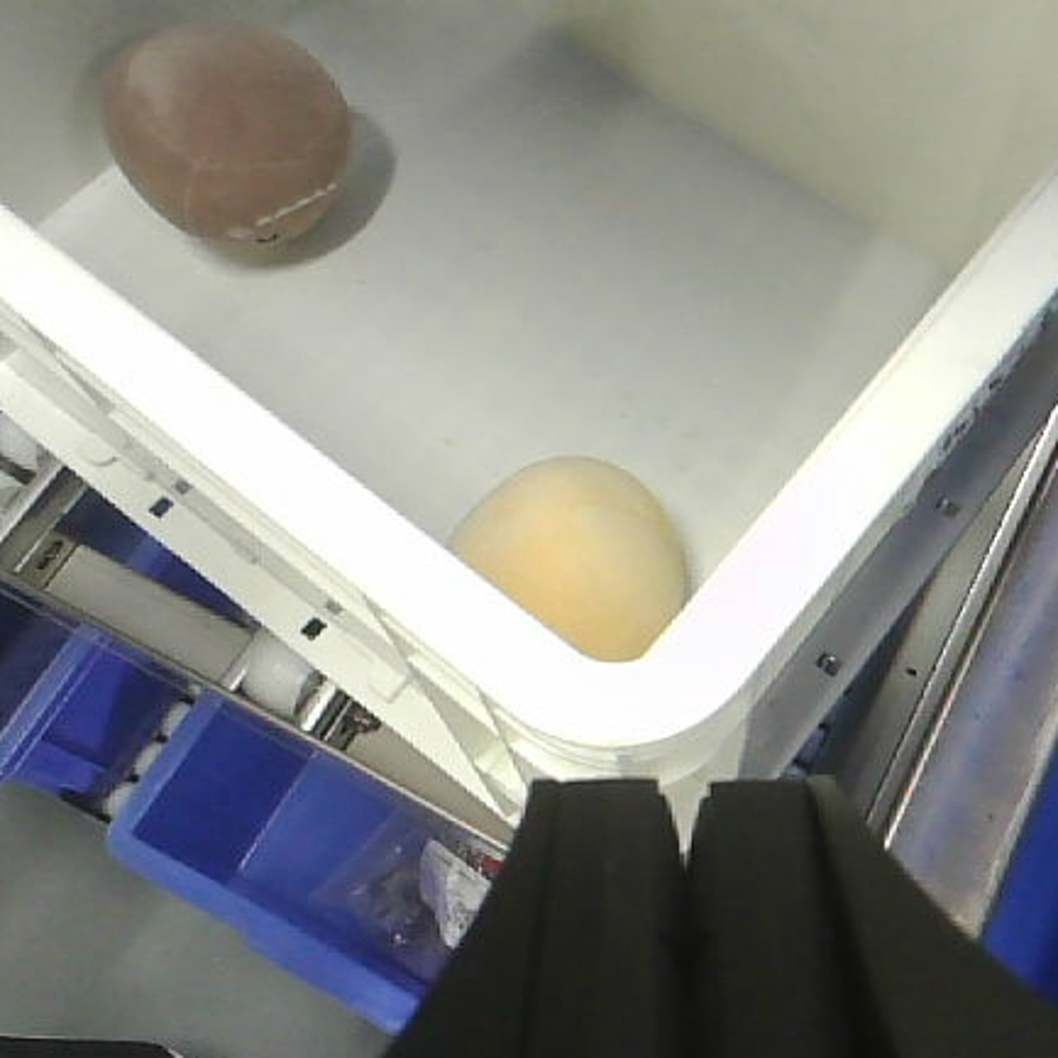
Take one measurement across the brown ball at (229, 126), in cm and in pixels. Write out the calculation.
Real span ≈ 8.1 cm
Edge pixels: (150, 206), (307, 49)
Span in pixels = √((307 − 150)² + (206 − 49)²) = 222 px
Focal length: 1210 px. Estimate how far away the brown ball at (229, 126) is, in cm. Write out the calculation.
Distance from the camera = focal length × real span / span in pixels = 1210 × 8.1 / 222 = 44.1 cm
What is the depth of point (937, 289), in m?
0.451
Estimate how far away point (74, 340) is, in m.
0.217
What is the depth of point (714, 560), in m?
0.401
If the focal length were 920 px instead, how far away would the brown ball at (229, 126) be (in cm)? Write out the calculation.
Distance from the camera = focal length × real span / span in pixels = 920 × 8.1 / 222 = 33.6 cm
